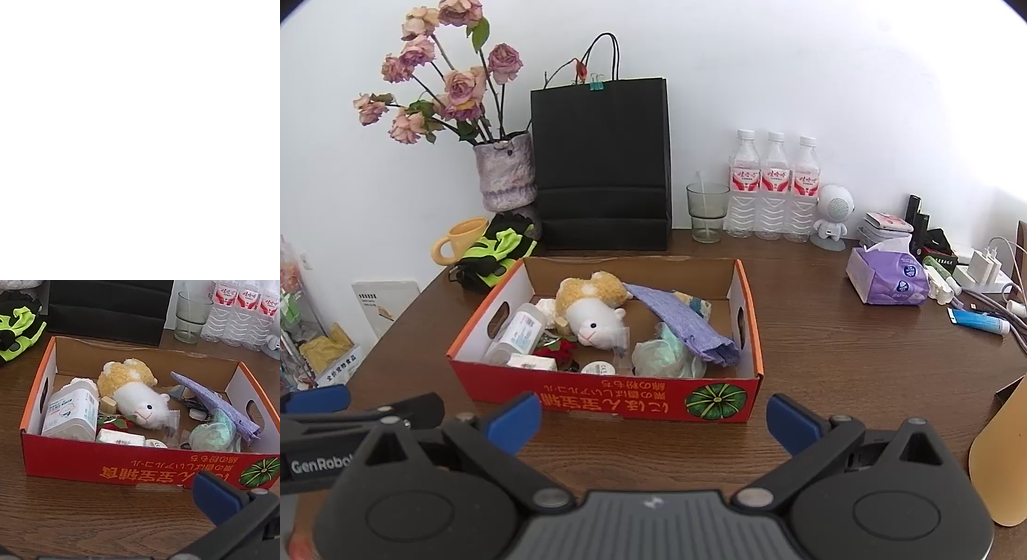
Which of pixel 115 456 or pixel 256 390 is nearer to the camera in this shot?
pixel 115 456

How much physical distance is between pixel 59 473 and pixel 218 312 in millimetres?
556

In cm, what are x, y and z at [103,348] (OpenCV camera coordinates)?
(-5.7, -11.4, 47.9)

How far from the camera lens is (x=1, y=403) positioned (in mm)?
420

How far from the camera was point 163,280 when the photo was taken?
22.65 inches

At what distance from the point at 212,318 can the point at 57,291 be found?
369 mm

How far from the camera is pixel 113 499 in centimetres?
33.8

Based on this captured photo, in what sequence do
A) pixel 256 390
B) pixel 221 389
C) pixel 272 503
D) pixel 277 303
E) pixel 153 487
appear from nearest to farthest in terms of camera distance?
pixel 272 503, pixel 153 487, pixel 256 390, pixel 221 389, pixel 277 303

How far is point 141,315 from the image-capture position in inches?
24.47

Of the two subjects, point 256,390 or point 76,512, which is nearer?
point 76,512

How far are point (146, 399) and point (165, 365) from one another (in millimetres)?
124

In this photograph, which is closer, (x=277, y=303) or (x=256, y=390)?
(x=256, y=390)

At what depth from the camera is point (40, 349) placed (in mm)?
561

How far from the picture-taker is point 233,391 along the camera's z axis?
52.9 cm

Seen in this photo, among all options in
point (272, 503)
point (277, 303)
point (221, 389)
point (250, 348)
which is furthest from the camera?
point (250, 348)

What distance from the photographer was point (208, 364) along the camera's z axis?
0.514 m

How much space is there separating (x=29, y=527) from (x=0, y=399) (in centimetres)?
22.2

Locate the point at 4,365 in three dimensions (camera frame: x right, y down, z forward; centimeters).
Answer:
(-23.8, -9.4, 49.5)

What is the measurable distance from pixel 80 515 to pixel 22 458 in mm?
105

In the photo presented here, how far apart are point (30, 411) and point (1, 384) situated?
0.582 feet

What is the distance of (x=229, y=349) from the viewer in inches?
29.11

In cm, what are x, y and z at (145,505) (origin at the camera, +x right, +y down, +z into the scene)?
(0.8, 9.7, 34.1)

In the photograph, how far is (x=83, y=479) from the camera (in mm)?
343
